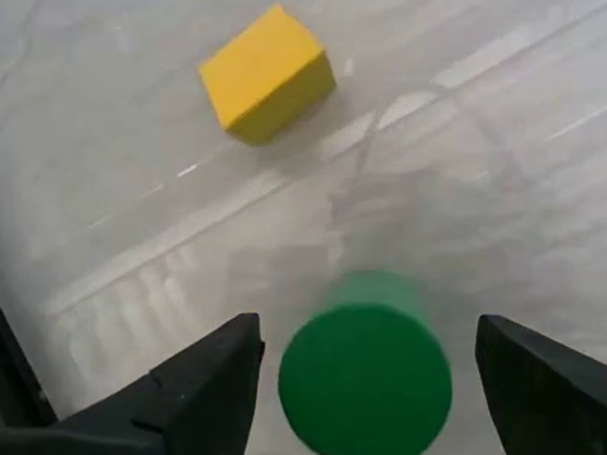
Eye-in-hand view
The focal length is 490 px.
Would pushing the green cylinder at (363,380) to the left, as seen from the camera, move it toward the yellow cube at (264,73)?
Answer:
Yes
Scrolling through this picture from its upper end, which of the green cylinder at (363,380) or the yellow cube at (264,73) do you come across first?
Answer:
The yellow cube
If the green cylinder at (363,380) drifted to the left in the image and the yellow cube at (264,73) didn't move, would the two get closer horizontally?
Answer:
Yes
In a depth map coloured red for near and blue for far, would the yellow cube at (264,73) be redder than the green cylinder at (363,380)?
Answer:
No
